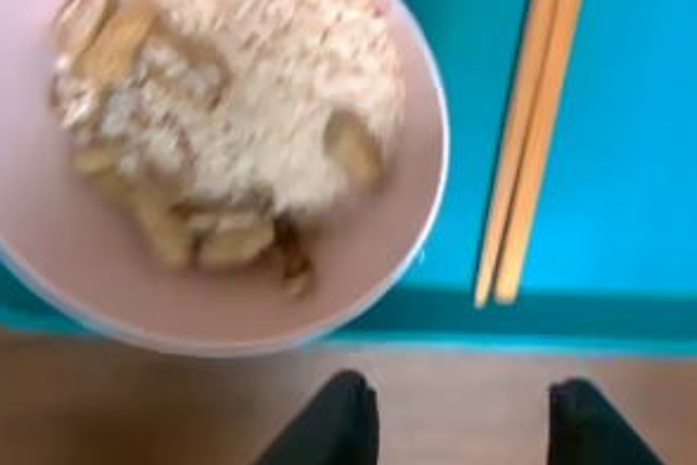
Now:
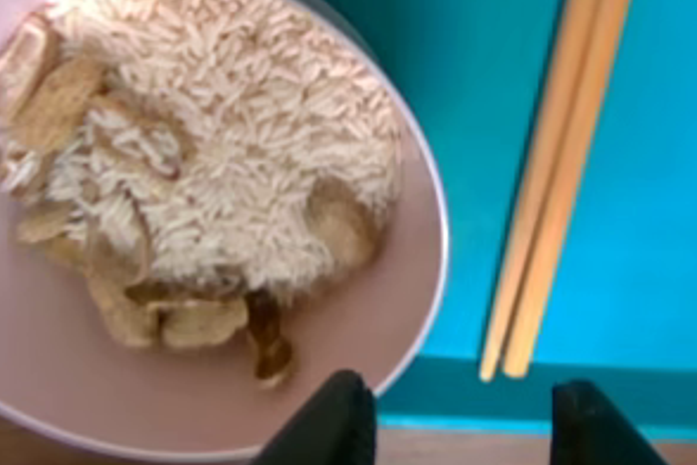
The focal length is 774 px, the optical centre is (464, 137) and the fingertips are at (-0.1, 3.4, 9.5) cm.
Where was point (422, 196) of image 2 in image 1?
[424, 121]
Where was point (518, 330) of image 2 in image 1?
[507, 253]
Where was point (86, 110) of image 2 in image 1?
[142, 45]
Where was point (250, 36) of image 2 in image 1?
out of view
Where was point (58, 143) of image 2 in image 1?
[116, 76]
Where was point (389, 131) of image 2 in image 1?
[394, 68]
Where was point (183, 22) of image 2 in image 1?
out of view
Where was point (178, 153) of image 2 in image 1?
[219, 83]
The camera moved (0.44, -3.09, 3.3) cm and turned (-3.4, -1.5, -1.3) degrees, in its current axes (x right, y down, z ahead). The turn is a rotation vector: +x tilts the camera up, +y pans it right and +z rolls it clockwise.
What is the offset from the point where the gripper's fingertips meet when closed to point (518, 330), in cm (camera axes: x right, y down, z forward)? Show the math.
Same point in image 1: (507, 253)
Lens distortion: small
With the camera's turn undone = (507, 253) rotated by (3.4, 1.5, 1.3) degrees = (525, 208)
Parallax in y = 208 - 330 = -122 px
Pixels from centre = 208 - 137 = 71 px
Depth = (focal length * move down - pixels from centre * move ahead) / parallax = (774 * (-3.09) - 71 * 3.3) / (-122) = (-2391.66 - 234.3) / (-122) = -2625.96 / (-122) = 21.5 cm
Right of the camera = (x - centre x) * depth / focal length = (518 - 464) * 21.5 / 774 = 1.5 cm
Down from the camera = (y - centre y) * depth / focal length = (330 - 137) * 21.5 / 774 = 5.4 cm
Offset = (right, down, depth) - fingertips = (1.5, 5.4, 21.5) - (-0.1, 3.4, 9.5) = (1.6, 2.0, 12.0) cm
Between the fingers? no
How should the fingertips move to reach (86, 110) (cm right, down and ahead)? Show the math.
Same point in image 1: (142, 45)
Lens distortion: small
With the camera's turn undone = (142, 45) rotated by (3.4, 1.5, 1.3) degrees = (165, -8)
Parallax in y = -8 - 110 = -118 px
Pixels from centre = -8 - 137 = -145 px
Depth = (focal length * move down - pixels from centre * move ahead) / parallax = (774 * (-3.09) - (-145) * 3.3) / (-118) = (-2391.66 - (-478.5)) / (-118) = -1913.16 / (-118) = 16.2 cm
Right of the camera = (x - centre x) * depth / focal length = (86 - 464) * 16.2 / 774 = -7.9 cm
Down from the camera = (y - centre y) * depth / focal length = (110 - 137) * 16.2 / 774 = -0.6 cm
Offset = (right, down, depth) - fingertips = (-7.9, -0.6, 16.2) - (-0.1, 3.4, 9.5) = (-7.8, -4.0, 6.7) cm
Between the fingers? no
